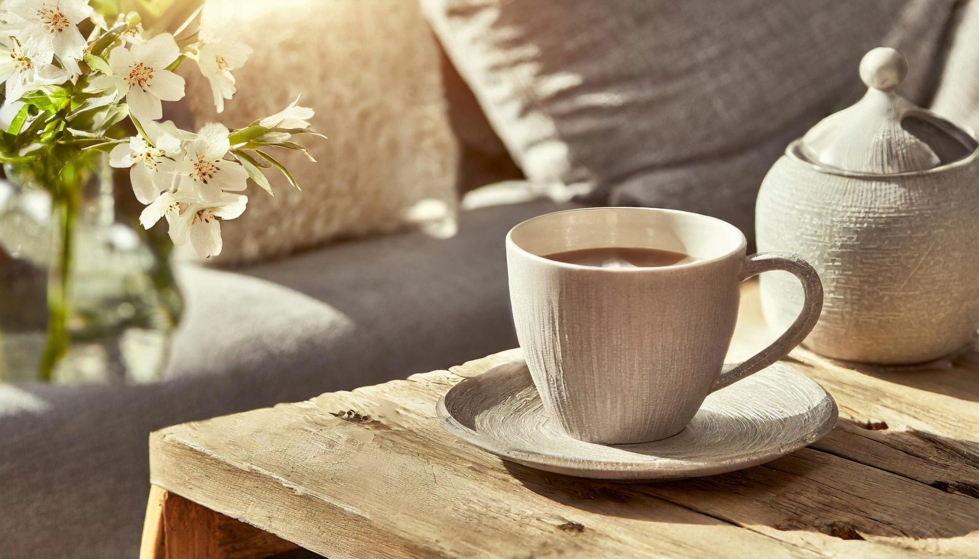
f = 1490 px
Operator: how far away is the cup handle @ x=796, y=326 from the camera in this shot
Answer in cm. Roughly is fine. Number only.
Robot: 57
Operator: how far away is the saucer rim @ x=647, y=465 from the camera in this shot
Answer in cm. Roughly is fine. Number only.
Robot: 54
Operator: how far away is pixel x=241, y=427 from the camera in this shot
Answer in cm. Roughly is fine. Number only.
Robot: 61
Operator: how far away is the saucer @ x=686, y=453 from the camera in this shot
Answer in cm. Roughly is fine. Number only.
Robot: 56
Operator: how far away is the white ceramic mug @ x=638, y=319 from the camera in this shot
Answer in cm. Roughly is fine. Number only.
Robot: 54
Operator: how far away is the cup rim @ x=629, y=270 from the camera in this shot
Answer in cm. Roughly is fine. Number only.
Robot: 53
